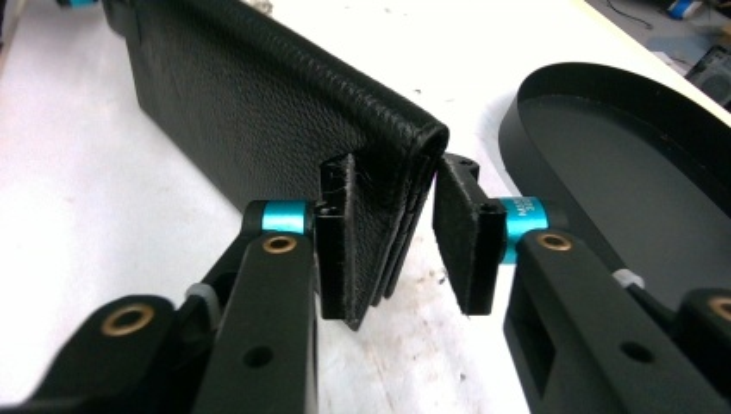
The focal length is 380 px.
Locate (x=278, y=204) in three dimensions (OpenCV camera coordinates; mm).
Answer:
(-21, 0, 89)

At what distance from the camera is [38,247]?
6.42 inches

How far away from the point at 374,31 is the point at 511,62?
11.8 cm

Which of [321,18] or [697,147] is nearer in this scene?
[697,147]

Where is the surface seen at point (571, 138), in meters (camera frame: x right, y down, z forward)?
(0.146, -0.048, 0.264)

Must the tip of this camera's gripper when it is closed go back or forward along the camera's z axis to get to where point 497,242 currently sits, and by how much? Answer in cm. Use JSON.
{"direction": "back", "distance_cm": 3.0}

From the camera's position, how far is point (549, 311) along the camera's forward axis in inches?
2.42

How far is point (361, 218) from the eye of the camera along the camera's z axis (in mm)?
114

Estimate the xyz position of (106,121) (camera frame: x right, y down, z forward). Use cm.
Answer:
(-14.8, -4.8, 21.2)

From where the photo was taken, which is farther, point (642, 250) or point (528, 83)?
point (528, 83)

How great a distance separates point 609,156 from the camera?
260 mm

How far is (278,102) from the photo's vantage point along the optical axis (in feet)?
0.401

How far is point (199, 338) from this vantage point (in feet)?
0.201

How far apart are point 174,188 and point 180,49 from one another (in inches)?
2.75

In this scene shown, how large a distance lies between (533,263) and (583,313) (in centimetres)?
1.4

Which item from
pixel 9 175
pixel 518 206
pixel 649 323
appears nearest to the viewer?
pixel 649 323

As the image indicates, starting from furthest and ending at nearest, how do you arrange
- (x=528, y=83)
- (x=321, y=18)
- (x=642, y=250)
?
(x=321, y=18), (x=528, y=83), (x=642, y=250)

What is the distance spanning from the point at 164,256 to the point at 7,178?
0.298 feet

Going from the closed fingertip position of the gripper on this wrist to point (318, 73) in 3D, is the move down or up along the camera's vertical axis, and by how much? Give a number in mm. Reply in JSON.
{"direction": "up", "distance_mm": 44}

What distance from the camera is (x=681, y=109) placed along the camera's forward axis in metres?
0.263

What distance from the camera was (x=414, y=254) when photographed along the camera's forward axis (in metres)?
0.190

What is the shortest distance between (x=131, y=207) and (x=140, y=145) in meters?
0.043

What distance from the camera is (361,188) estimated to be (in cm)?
10.8

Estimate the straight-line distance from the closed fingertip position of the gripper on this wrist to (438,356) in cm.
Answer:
7.9

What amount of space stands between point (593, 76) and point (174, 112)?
285mm

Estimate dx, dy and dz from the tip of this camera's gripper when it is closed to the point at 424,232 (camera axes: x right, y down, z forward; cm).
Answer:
(2.3, 0.7, 8.6)
